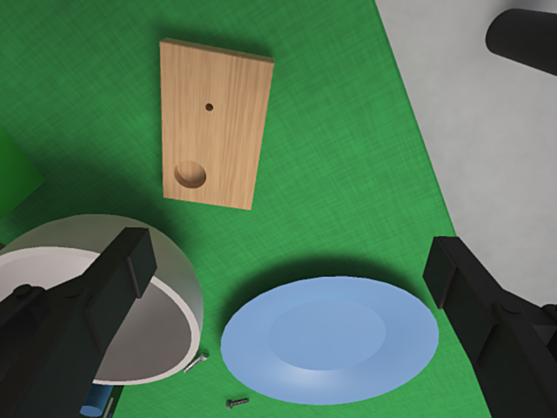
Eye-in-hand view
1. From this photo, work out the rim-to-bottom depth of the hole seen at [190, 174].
0.8cm
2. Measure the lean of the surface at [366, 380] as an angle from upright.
71°
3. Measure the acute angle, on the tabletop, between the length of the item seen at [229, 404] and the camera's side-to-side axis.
25°
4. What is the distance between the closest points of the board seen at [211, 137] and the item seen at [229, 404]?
26.6cm
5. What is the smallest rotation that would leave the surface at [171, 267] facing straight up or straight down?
84°
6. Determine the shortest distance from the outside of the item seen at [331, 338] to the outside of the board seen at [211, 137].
6.9cm
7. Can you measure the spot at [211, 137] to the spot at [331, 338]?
22.3cm
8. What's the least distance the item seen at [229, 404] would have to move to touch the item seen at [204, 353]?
7.5cm
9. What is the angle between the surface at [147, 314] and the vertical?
35°
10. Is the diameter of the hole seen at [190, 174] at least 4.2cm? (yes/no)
no
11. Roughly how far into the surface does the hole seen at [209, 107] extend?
0.6cm
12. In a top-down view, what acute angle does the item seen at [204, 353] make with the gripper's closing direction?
50°
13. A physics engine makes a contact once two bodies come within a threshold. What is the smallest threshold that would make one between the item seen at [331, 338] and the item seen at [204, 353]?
2.3cm
